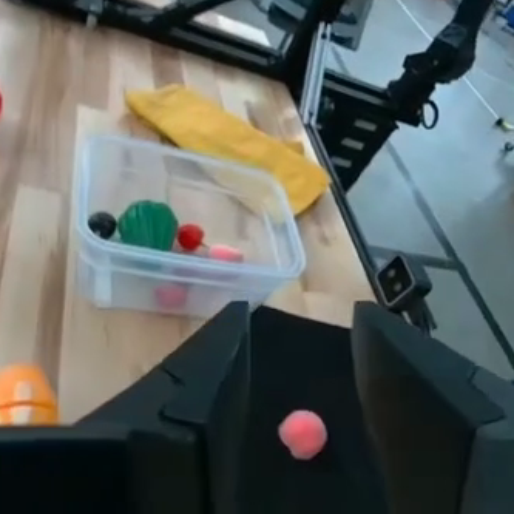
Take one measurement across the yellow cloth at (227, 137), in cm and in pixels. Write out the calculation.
Physical span ≈ 24.0 cm
Edges: (147, 91), (322, 192)
Apparent span = √((322 − 147)² + (192 − 91)²) = 202 px
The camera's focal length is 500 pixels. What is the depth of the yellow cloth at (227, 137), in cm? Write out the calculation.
Distance = focal length × physical span / apparent span = 500 × 24.0 / 202 = 59.4 cm
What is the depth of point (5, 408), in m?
0.277
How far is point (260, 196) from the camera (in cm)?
45.5
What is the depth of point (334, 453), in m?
0.377
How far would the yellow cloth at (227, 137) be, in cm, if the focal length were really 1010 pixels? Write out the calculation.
Distance = focal length × physical span / apparent span = 1010 × 24.0 / 202 = 120.0 cm
